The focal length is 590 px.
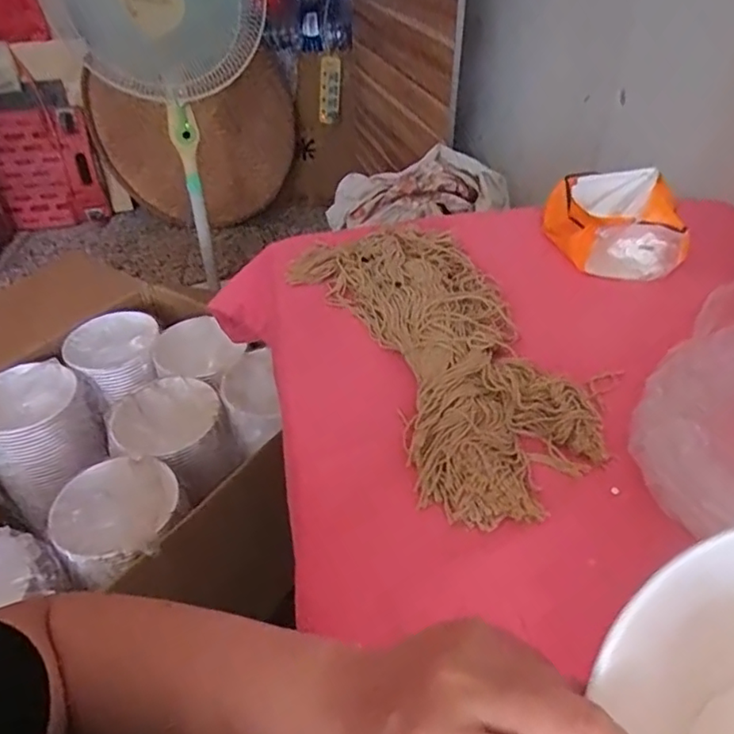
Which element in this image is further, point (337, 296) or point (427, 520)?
point (337, 296)

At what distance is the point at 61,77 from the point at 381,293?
2292mm

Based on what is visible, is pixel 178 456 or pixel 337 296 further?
pixel 178 456

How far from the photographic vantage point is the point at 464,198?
47.45 inches

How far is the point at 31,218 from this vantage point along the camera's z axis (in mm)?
2371

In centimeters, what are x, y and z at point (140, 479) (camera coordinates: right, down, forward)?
(-31.5, 15.6, 81.7)

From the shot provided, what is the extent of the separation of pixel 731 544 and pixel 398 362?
0.344 m

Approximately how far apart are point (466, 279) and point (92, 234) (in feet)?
6.486

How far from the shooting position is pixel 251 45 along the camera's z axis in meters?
1.395

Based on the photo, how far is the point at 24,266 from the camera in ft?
6.926

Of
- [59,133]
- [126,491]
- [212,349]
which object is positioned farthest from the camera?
[59,133]

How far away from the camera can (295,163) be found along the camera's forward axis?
2.396 meters

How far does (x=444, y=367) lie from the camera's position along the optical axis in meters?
0.471

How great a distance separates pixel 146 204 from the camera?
2316mm

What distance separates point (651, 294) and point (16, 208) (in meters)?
2.466

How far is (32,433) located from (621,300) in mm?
900

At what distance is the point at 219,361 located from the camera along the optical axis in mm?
1044

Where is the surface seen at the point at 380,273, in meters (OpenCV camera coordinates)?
(0.014, -0.094, 0.588)

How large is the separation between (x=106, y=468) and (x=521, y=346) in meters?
0.602

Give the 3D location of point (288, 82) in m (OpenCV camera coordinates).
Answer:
(-0.289, -1.056, 2.178)

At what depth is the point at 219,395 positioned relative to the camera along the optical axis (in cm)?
94.7

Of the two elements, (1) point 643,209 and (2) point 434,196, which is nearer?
(1) point 643,209

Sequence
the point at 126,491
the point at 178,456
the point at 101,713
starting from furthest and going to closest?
the point at 178,456 > the point at 126,491 > the point at 101,713
